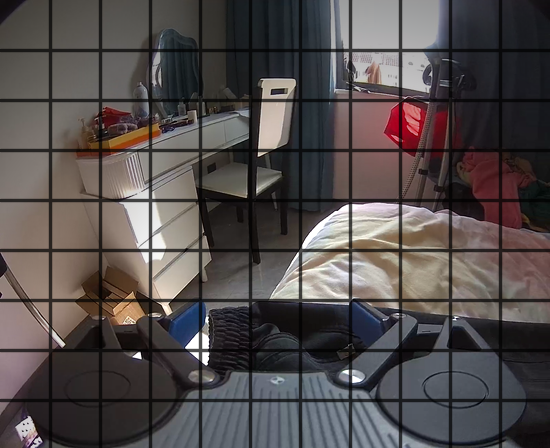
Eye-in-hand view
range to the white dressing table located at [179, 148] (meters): 0.97
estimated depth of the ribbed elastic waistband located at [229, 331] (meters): 0.29
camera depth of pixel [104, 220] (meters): 0.91
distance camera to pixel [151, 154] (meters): 0.84
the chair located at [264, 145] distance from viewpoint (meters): 1.21
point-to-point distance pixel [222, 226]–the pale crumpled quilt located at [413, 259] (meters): 1.57
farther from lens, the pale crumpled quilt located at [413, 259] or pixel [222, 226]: pixel [222, 226]
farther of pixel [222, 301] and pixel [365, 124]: pixel [365, 124]
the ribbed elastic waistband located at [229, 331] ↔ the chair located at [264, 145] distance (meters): 1.08
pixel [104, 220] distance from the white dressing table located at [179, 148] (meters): 0.45
